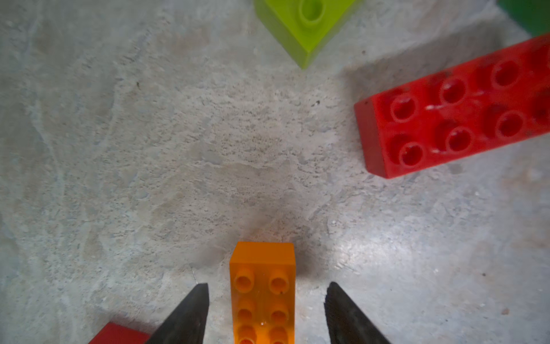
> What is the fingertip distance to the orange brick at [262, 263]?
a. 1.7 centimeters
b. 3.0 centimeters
a.
